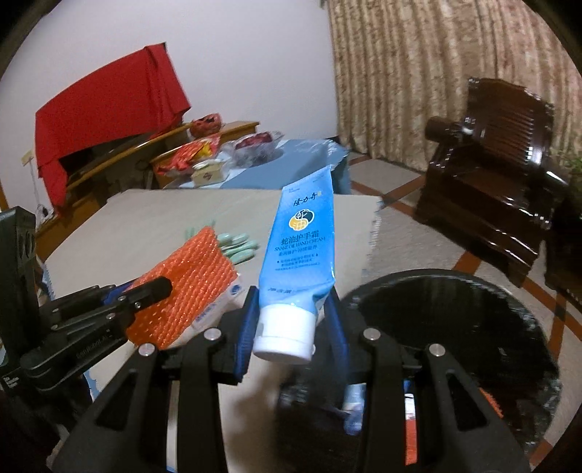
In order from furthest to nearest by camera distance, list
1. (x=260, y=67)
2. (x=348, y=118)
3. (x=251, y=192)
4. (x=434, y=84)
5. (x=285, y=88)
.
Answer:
1. (x=348, y=118)
2. (x=285, y=88)
3. (x=260, y=67)
4. (x=434, y=84)
5. (x=251, y=192)

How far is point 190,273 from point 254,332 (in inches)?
4.76

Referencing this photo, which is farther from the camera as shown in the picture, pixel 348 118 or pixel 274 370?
pixel 348 118

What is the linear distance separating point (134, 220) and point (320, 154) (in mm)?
781

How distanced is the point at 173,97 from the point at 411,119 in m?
1.940

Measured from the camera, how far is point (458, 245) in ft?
3.201

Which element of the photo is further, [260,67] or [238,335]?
[260,67]

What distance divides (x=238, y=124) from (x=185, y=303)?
66.41 inches

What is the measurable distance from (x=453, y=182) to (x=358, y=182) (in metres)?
0.883

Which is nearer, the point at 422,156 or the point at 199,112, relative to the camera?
the point at 199,112

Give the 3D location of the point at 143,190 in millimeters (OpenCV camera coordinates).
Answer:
(-712, -230, 883)

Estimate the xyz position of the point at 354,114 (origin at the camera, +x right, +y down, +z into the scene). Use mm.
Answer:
(677, -1362, 2100)

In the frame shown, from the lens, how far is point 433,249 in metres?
0.997

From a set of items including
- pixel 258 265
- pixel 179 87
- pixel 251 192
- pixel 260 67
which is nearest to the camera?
pixel 258 265

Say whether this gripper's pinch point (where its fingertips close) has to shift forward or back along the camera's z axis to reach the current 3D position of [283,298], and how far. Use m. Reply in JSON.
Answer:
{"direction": "back", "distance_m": 0.024}

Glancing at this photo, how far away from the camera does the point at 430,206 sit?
1074 mm

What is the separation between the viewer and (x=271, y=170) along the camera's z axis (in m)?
0.752

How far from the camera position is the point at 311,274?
110 millimetres

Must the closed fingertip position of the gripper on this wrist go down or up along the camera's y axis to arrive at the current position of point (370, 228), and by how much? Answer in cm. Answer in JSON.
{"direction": "up", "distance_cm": 5.8}

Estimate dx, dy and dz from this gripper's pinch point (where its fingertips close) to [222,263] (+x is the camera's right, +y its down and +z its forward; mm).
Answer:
(-69, -13, 81)

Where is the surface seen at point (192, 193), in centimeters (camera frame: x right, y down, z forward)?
(-34.4, -15.8, 70.4)

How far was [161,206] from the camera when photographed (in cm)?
67.2

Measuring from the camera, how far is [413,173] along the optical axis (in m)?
1.766

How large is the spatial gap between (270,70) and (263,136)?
1429 millimetres

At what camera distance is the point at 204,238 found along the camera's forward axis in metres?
0.197

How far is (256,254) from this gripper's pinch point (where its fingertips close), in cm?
28.1

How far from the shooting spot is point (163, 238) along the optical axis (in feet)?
1.647
